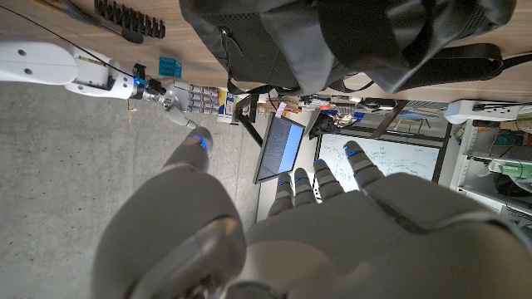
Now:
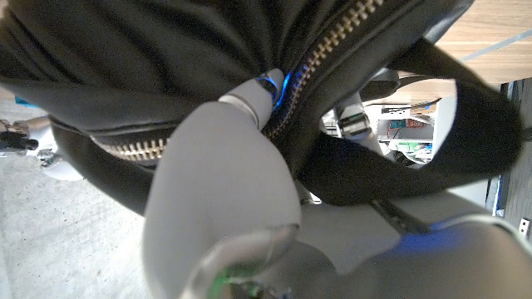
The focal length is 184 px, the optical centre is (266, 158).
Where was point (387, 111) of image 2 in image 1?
[482, 108]
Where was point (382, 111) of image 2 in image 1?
[474, 108]
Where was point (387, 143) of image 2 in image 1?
[486, 161]
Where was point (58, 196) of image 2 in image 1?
[163, 150]
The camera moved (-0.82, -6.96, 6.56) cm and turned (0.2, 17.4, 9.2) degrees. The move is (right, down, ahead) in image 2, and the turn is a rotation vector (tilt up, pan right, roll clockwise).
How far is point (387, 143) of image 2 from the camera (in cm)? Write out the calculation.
In image 1: (486, 161)
Lens distortion: small
Without the rotation = (486, 161) rotated by (-0.2, -17.4, -9.2) degrees = (383, 138)
Shift in y = 138 - 143 = -5 px, too small to triangulate
Estimated depth ~ 212.9 cm
